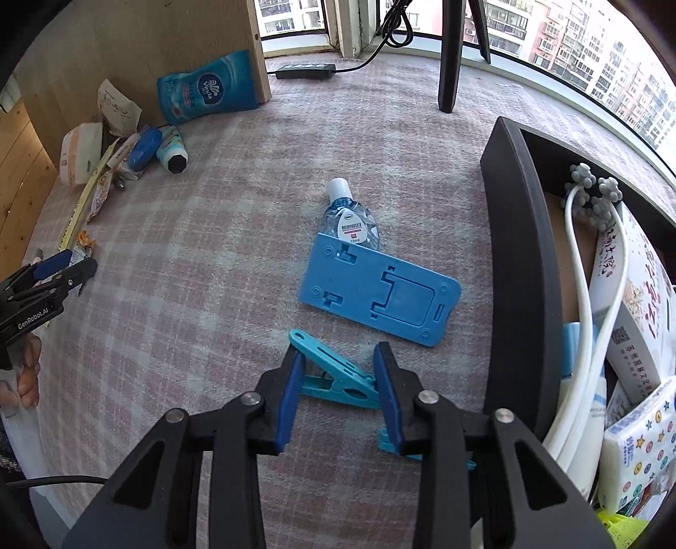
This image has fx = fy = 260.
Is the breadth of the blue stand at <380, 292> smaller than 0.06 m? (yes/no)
yes
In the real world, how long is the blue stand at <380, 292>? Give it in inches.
That's around 3 in.
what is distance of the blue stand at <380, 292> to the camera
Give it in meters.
Roughly 0.12 m.
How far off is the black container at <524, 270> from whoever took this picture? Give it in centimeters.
It's roughly 10 cm from the lens.
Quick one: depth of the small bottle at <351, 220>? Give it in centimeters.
Around 13 cm.
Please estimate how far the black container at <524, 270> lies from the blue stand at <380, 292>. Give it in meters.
It's about 0.07 m.
